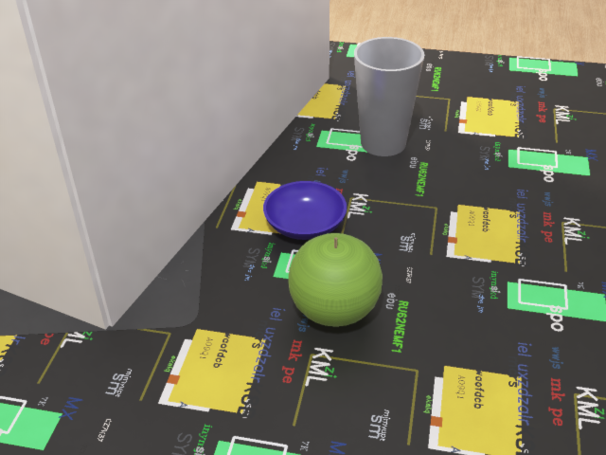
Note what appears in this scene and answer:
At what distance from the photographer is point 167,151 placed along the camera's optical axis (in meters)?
0.684

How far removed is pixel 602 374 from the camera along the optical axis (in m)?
0.633

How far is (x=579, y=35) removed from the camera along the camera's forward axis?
8.631ft

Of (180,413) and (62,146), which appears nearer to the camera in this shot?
(62,146)

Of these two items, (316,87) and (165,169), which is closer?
(165,169)

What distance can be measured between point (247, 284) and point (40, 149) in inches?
9.34

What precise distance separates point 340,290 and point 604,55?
221.0 centimetres

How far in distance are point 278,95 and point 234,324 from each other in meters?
0.303

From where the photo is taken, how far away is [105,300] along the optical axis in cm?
65.9

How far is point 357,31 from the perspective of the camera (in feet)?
8.783

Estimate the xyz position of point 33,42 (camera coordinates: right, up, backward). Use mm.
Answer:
(-175, 120, -502)

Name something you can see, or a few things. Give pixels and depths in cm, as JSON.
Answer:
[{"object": "bowl", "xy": [304, 209], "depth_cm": 79.2}]

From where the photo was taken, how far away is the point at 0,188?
0.614m

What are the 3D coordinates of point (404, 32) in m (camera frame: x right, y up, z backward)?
(0.352, 0.673, -2.666)

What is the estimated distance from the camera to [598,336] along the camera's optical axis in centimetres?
66.3

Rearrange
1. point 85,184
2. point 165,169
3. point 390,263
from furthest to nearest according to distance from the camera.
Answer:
point 390,263 > point 165,169 > point 85,184

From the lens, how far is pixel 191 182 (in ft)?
2.428

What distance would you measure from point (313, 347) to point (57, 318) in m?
0.232
